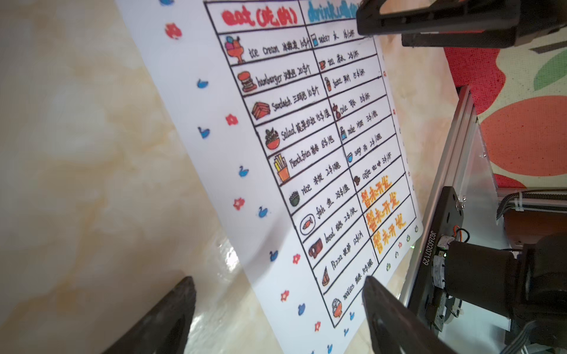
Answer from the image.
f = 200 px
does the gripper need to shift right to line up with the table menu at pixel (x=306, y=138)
yes

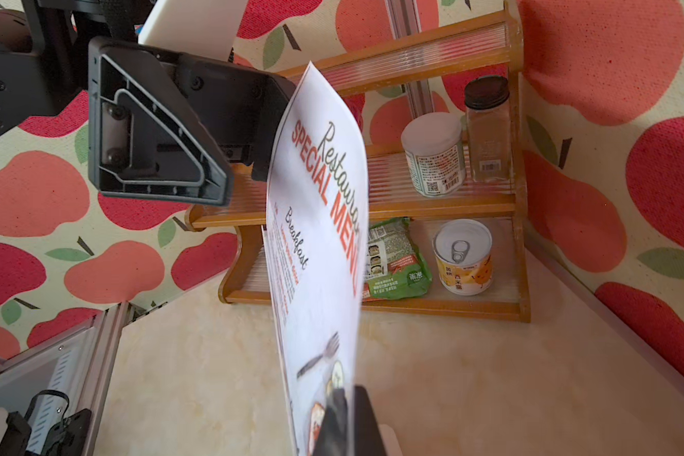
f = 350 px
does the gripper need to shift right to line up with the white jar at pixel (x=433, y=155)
yes

